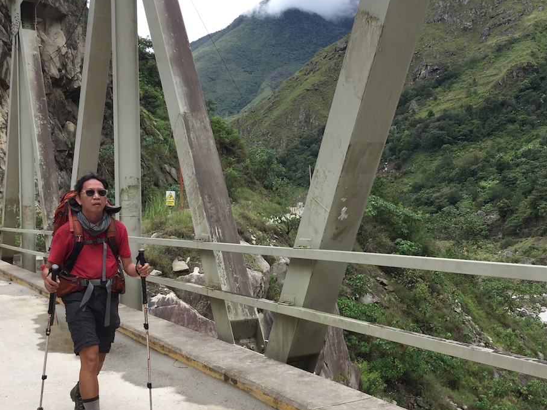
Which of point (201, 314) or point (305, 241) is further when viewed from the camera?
point (201, 314)

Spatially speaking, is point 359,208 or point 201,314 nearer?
point 359,208

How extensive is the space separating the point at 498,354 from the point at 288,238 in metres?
10.7

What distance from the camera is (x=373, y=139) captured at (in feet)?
11.4

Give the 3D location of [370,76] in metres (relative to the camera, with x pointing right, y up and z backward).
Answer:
(0.62, 0.81, -3.30)

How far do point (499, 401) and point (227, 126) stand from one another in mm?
21757

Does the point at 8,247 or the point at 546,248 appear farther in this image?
the point at 546,248

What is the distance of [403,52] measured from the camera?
336 centimetres

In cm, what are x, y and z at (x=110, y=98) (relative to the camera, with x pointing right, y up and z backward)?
(-975, 639, -3263)

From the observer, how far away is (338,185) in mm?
3514

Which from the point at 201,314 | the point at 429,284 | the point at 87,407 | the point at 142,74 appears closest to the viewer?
the point at 87,407

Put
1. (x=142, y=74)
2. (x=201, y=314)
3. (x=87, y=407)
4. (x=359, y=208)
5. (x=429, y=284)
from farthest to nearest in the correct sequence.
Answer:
1. (x=142, y=74)
2. (x=429, y=284)
3. (x=201, y=314)
4. (x=359, y=208)
5. (x=87, y=407)

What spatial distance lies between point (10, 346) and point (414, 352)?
6827mm

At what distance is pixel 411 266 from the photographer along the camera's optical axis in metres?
2.68

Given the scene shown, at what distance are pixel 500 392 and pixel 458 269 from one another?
10.3m

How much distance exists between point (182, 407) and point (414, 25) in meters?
2.94

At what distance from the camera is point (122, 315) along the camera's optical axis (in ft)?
21.4

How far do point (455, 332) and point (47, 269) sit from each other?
11.5 meters

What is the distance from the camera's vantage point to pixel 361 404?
10.4 ft

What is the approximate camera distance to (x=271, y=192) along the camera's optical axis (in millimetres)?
25293

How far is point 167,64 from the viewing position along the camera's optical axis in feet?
18.2

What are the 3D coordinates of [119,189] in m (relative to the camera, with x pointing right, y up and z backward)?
(-1.85, 0.19, -6.55)

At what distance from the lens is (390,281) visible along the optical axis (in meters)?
12.9
